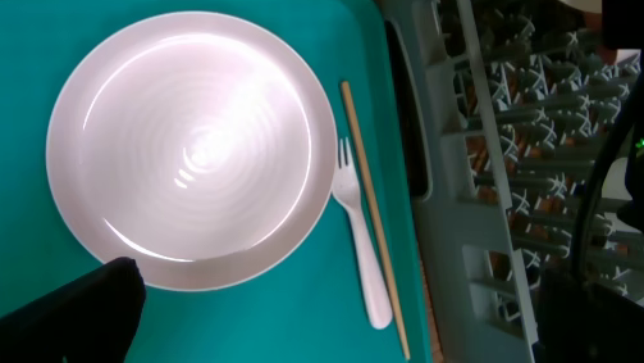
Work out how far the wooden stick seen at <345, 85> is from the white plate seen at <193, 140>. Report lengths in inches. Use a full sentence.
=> distance from the wooden stick seen at <345, 85> to the white plate seen at <193, 140> is roughly 4.9 in
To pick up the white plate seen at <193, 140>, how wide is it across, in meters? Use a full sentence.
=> The estimated width of the white plate seen at <193, 140> is 0.184 m.
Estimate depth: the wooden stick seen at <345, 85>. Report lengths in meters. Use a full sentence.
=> The depth of the wooden stick seen at <345, 85> is 0.338 m.
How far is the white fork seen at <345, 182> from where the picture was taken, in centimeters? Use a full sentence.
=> From the lens, the white fork seen at <345, 182> is about 33.0 cm away.
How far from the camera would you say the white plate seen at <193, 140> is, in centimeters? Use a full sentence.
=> Relative to the camera, the white plate seen at <193, 140> sits at a depth of 29.0 cm.
